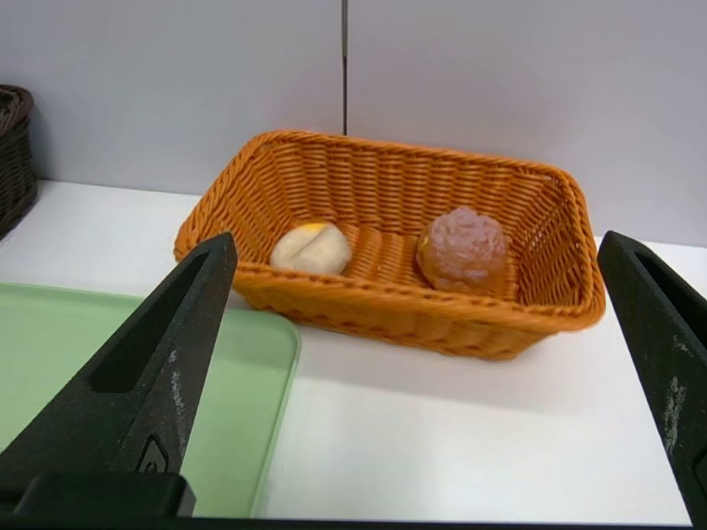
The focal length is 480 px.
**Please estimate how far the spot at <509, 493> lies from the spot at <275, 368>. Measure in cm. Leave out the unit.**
18.8

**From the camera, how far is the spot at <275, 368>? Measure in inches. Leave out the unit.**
14.7

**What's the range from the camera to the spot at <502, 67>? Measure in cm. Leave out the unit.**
39.4

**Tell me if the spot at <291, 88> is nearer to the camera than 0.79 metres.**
yes

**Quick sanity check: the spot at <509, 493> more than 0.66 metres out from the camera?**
no

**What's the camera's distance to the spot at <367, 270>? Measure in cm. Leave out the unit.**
43.1

